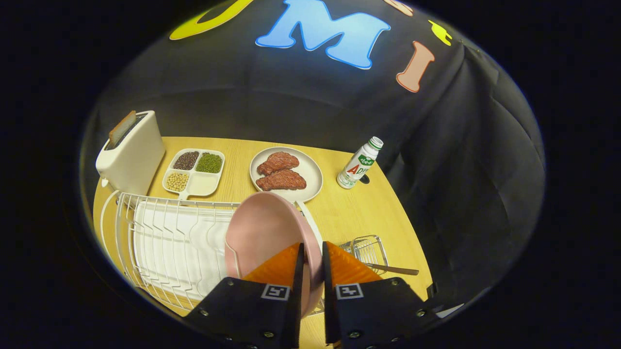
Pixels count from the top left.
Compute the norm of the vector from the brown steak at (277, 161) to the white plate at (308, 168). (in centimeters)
About 9.7cm apart.
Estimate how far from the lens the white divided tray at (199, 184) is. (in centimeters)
The camera is 30.5cm from the white divided tray at (199, 184).
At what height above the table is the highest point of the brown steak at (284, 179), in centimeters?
It reaches 2.5cm.
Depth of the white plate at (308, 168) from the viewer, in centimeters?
Maybe 47.3cm.
